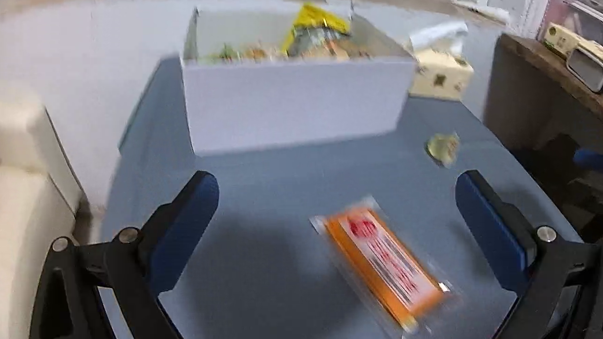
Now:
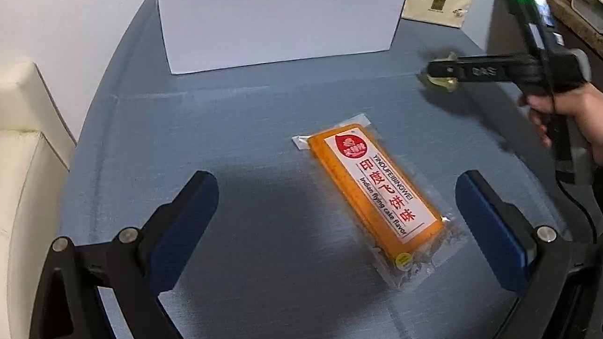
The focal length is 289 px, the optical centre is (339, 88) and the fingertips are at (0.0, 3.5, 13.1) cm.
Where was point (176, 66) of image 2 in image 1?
[199, 148]
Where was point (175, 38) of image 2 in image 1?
[200, 125]
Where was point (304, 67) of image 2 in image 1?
[317, 150]
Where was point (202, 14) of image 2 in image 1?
[226, 106]
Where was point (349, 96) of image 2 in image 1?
[359, 179]
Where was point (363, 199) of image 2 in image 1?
[374, 275]
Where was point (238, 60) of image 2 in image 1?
[257, 142]
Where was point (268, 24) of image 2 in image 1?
[286, 114]
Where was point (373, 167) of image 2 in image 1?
[382, 246]
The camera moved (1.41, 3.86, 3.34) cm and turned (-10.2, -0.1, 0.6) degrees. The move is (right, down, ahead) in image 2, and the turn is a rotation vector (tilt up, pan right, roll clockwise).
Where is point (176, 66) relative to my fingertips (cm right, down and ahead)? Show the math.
Match in image 1: (199, 148)
Lens distortion: too large to triangulate
Depth ≈ 27.4 cm
Right of the camera ≈ -17.5 cm
Down from the camera ≈ -2.4 cm
From the fingertips = (right, down, depth) − fingertips = (-17.5, -2.4, 27.4) − (0.0, 3.5, 13.1) = (-17.5, -5.9, 14.3) cm
Would the fingertips close on that exact spot? no
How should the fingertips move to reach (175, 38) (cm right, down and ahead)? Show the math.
Match in image 1: (200, 125)
Lens distortion: too large to triangulate
Depth ≈ 25.4 cm
Right of the camera ≈ -16.5 cm
Down from the camera ≈ -5.0 cm
From the fingertips = (right, down, depth) − fingertips = (-16.5, -5.0, 25.4) − (0.0, 3.5, 13.1) = (-16.5, -8.5, 12.3) cm
Would the fingertips close on that exact spot? no
